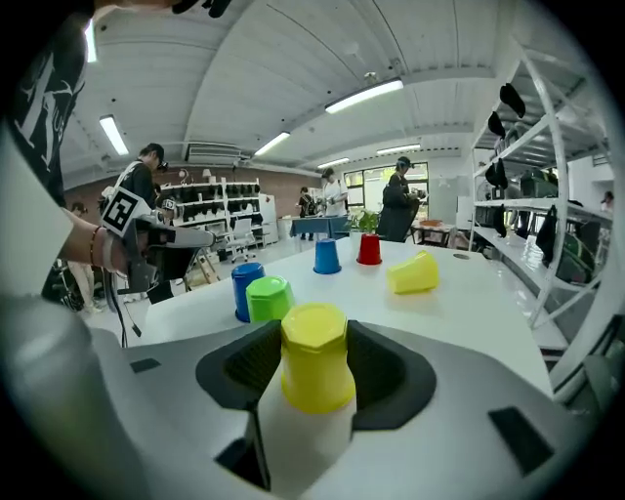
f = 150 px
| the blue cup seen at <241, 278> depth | 0.6 feet |
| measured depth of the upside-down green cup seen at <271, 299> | 0.5 feet |
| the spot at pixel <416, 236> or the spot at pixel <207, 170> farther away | the spot at pixel <207, 170> |
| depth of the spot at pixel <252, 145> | 10.8 feet |
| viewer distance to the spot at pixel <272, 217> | 14.5 feet |
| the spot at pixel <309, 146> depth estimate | 12.6 feet |
